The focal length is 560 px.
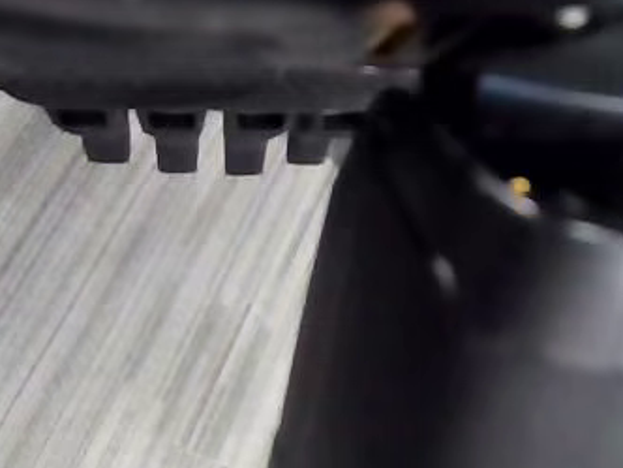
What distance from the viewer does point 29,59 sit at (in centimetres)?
6.1

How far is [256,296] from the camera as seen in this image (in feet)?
3.090

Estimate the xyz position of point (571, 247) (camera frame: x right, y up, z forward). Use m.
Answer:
(0.018, -0.001, 0.044)

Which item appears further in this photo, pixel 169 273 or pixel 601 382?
pixel 169 273

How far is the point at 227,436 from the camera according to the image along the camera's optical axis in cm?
95.7

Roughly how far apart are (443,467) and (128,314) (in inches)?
30.37

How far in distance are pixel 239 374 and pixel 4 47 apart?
93.1 centimetres

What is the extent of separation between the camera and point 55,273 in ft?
2.210

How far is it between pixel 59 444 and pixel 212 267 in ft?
1.048

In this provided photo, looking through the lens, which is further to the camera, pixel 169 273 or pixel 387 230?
pixel 169 273

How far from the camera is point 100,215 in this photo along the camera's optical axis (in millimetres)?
703

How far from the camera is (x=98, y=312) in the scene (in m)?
0.730

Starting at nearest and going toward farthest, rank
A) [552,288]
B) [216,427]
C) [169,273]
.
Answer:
[552,288] → [169,273] → [216,427]

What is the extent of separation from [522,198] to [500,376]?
14 mm

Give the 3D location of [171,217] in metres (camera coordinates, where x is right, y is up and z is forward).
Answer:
(-0.200, 0.022, 0.786)

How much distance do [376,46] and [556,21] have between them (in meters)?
0.017

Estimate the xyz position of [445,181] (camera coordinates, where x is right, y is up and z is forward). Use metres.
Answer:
(0.011, 0.004, 0.049)

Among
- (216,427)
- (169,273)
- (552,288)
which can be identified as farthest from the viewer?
(216,427)

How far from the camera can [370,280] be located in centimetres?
5.5

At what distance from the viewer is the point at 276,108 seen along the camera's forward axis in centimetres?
9.0

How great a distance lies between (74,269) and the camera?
692mm

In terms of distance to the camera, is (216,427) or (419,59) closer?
(419,59)
